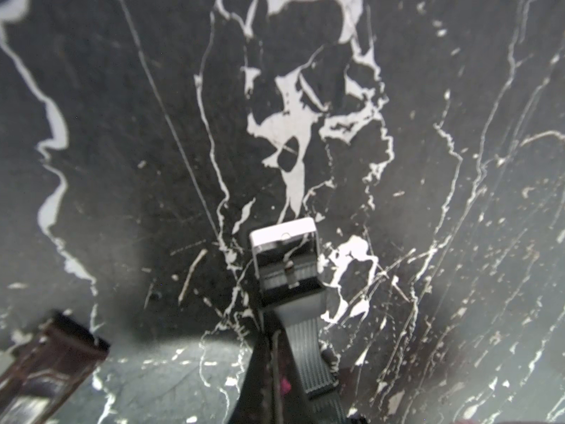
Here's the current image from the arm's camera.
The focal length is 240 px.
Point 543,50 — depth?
It's 82 millimetres away.

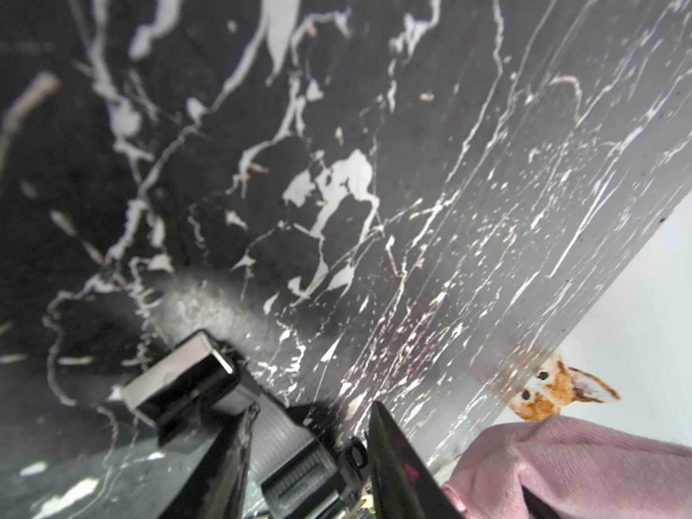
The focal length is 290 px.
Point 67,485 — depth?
It's 65 millimetres away.

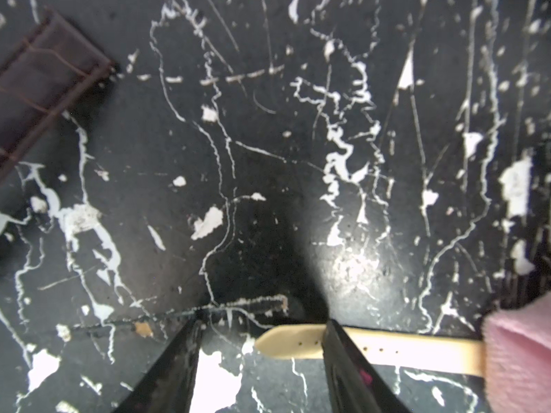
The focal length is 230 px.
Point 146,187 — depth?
It's 81 millimetres away.

